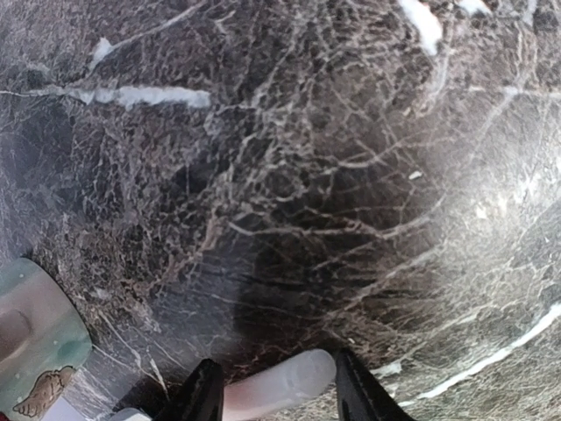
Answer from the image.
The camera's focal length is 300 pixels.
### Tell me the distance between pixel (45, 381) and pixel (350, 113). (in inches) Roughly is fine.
Around 7 in, point to point.

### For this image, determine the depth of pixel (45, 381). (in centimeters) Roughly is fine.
I'd say 10 cm.

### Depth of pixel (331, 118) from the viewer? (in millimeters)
Approximately 65 mm.

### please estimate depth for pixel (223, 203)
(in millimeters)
That's 81 mm.

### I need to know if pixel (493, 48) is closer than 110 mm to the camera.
yes

